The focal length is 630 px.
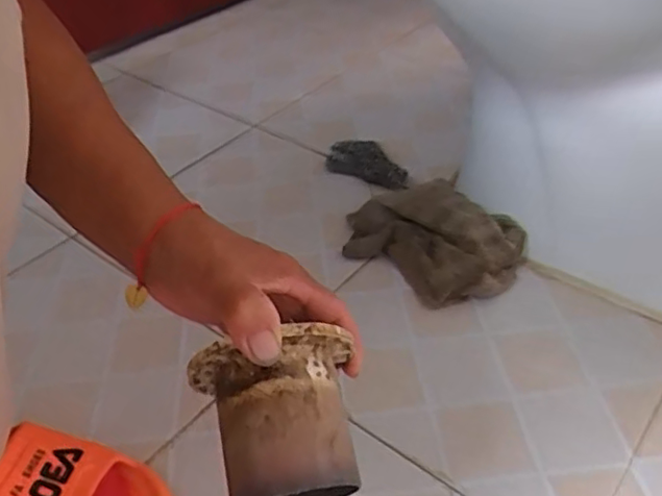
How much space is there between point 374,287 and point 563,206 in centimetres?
27.6

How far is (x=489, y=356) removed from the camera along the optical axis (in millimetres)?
574

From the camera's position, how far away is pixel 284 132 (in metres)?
0.921

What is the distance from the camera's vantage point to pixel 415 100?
0.977 metres

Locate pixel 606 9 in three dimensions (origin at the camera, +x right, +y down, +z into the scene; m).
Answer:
(0.185, -0.160, 0.423)

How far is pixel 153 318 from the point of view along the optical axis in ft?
2.108

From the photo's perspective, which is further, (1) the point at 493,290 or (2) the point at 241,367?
(1) the point at 493,290

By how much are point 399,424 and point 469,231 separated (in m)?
0.218

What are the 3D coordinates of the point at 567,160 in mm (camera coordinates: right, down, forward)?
(255, -94, 680)

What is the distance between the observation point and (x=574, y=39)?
0.451 m

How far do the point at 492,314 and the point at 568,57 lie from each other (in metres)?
0.250

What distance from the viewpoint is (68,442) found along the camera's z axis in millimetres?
470

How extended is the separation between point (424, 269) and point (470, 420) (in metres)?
0.166

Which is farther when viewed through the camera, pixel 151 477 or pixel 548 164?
pixel 548 164

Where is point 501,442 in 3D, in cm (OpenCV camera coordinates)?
(13.6, 15.5, 50.1)

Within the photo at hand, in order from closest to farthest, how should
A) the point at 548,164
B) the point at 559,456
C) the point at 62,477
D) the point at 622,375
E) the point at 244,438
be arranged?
1. the point at 244,438
2. the point at 62,477
3. the point at 559,456
4. the point at 622,375
5. the point at 548,164

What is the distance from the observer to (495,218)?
665 millimetres

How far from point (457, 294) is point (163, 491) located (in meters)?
0.316

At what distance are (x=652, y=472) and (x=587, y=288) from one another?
204 millimetres

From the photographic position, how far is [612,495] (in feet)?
1.541

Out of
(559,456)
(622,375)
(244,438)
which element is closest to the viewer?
(244,438)

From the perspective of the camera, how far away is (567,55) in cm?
47.4

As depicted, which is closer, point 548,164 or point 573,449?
point 573,449
